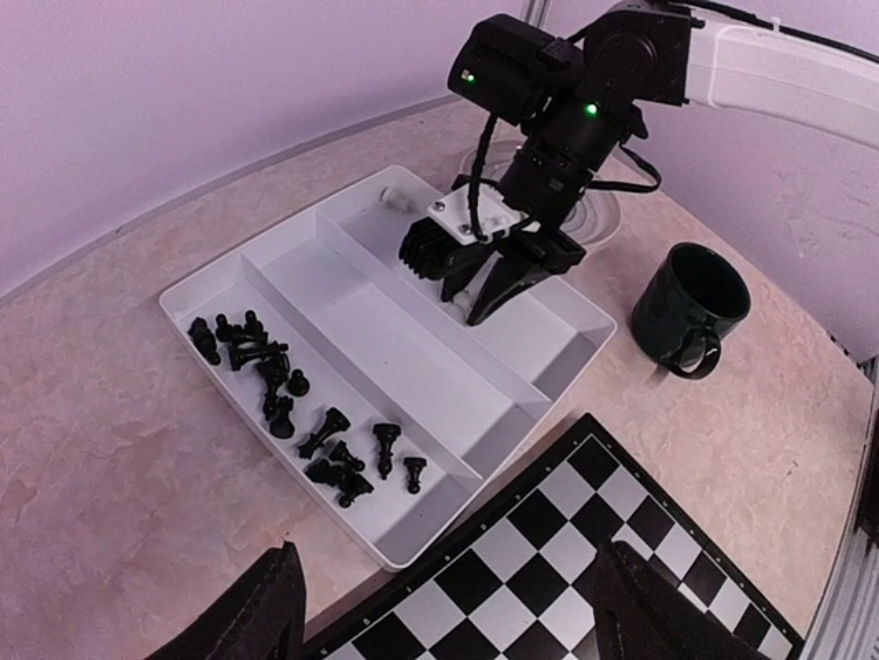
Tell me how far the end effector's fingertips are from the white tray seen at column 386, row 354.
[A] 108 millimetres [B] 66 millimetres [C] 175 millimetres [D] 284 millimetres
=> [D]
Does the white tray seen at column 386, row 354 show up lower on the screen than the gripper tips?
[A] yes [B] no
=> [B]
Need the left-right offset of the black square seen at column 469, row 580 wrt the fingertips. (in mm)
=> Right by 17 millimetres.
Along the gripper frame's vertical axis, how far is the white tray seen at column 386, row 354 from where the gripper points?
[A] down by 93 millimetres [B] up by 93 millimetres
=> [A]
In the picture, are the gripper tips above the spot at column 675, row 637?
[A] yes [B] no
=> [A]
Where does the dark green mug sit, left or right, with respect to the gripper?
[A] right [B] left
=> [A]
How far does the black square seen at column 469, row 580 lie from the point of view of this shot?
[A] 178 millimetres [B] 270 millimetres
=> [B]
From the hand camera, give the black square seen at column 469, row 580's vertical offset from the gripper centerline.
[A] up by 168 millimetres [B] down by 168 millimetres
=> [B]
